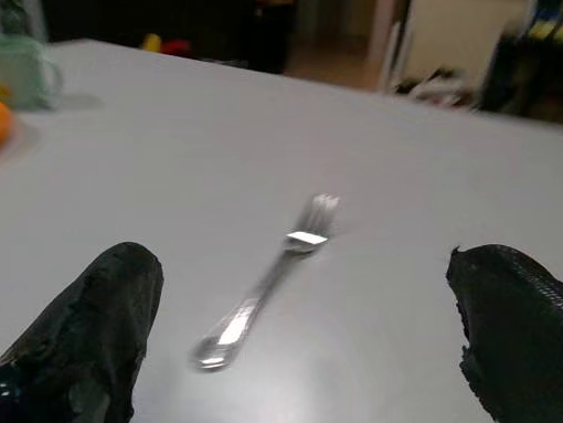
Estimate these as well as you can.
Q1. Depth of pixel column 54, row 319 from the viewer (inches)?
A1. 2.5

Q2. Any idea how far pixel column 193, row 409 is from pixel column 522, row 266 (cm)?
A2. 19.0

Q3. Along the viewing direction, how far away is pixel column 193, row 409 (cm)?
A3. 22.2

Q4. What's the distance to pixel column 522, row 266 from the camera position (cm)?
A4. 7.9

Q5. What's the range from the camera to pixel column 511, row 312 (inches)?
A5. 3.1

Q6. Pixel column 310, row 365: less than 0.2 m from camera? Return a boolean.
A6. false

